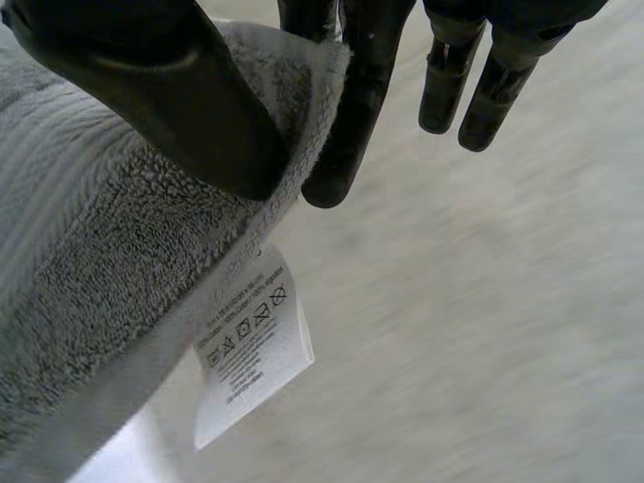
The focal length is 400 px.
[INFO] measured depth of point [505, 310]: 54 centimeters.
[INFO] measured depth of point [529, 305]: 54 centimeters.
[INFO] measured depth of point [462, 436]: 51 centimeters.
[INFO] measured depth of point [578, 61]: 60 centimeters.
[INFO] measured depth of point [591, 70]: 59 centimeters.
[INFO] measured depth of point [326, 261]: 58 centimeters.
